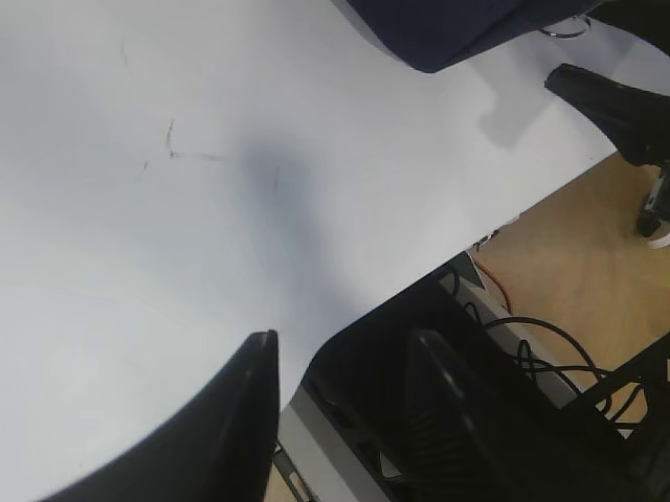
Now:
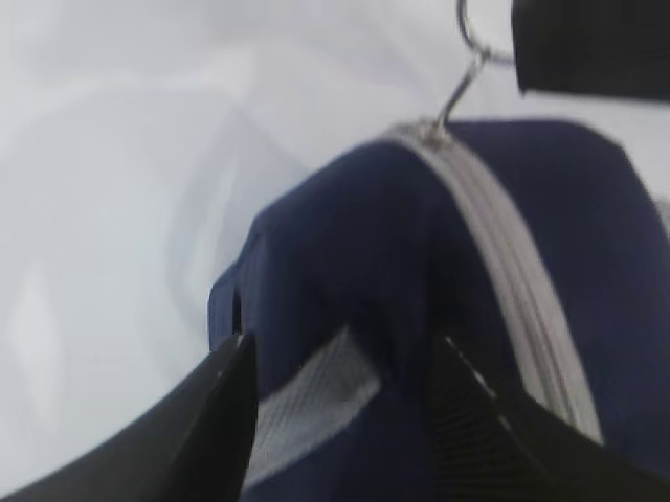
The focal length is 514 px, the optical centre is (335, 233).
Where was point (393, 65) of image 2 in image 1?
out of view
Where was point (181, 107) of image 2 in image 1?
out of view
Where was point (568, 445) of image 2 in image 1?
on the gripper
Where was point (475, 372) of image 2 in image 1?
on the gripper
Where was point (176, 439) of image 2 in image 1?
on the gripper
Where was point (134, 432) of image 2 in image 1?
on the gripper
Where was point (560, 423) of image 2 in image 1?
on the gripper
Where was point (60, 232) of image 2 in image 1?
out of view
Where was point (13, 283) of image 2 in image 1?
out of view
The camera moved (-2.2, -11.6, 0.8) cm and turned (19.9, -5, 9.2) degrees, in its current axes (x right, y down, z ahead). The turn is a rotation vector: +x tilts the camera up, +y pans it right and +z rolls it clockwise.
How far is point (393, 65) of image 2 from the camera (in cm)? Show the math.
Match in image 1: out of view, so can't triangulate
Estimated depth ≈ 38.9 cm
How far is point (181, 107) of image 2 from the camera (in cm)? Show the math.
Match in image 1: out of view, so can't triangulate
Estimated depth ≈ 35.2 cm
